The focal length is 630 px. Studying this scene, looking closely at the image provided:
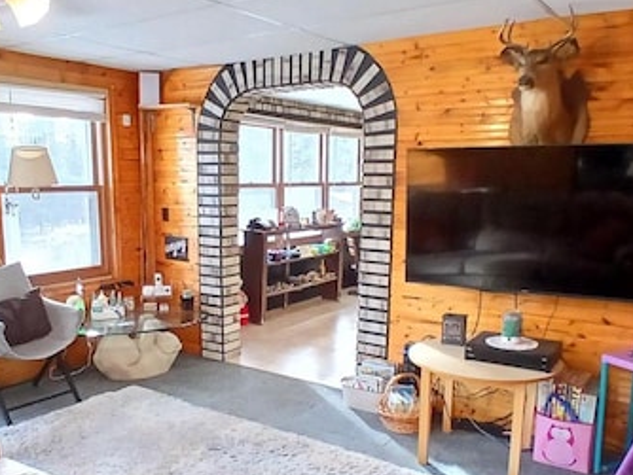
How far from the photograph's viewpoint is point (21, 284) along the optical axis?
390 cm

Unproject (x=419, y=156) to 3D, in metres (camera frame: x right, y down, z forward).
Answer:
(0.56, -0.44, 3.54)

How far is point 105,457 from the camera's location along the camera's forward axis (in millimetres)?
2998

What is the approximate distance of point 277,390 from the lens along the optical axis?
4136 mm

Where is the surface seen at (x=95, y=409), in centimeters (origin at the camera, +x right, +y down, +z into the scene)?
(-132, 103, 360)

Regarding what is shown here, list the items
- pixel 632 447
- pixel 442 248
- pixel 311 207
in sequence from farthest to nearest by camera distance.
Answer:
pixel 311 207 > pixel 442 248 > pixel 632 447

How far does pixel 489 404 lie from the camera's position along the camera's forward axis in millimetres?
3625

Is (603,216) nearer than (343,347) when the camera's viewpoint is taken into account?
Yes

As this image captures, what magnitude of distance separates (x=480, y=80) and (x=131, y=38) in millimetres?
2015

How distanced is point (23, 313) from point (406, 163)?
2.47 metres

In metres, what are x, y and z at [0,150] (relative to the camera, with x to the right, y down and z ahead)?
(-2.10, -0.57, 4.09)

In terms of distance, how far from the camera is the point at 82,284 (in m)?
4.61

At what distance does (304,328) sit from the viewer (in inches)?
235

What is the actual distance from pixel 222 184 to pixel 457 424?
7.70 ft

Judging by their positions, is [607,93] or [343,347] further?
[343,347]

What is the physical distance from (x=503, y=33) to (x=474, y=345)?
5.36 ft

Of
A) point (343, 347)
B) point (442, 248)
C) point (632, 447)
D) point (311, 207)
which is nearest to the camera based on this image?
point (632, 447)

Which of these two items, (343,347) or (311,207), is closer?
(343,347)

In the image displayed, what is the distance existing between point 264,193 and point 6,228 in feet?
11.0

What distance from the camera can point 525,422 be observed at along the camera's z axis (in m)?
3.15

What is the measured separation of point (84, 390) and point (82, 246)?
1.19 metres

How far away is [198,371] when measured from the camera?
4.47m

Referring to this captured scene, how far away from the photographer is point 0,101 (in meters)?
4.07
